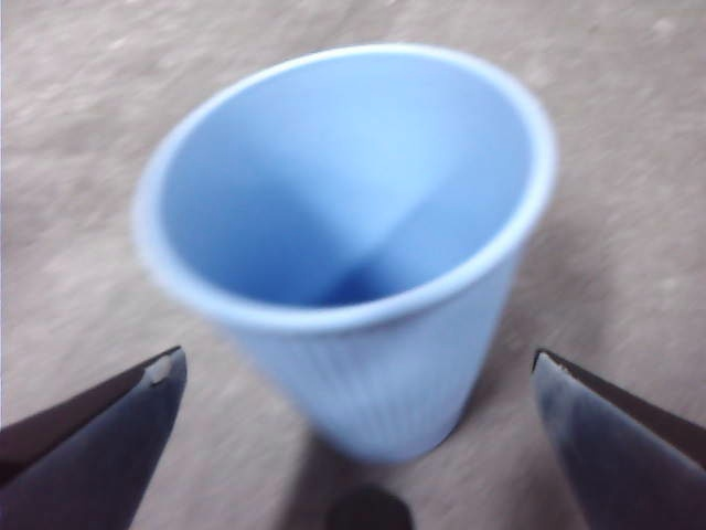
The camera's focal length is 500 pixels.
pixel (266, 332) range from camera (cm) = 7.5
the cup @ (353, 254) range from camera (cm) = 17.3
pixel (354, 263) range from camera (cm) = 17.6
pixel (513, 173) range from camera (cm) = 9.9
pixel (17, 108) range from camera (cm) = 36.2
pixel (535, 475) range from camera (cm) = 15.8
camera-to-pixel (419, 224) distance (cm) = 15.3
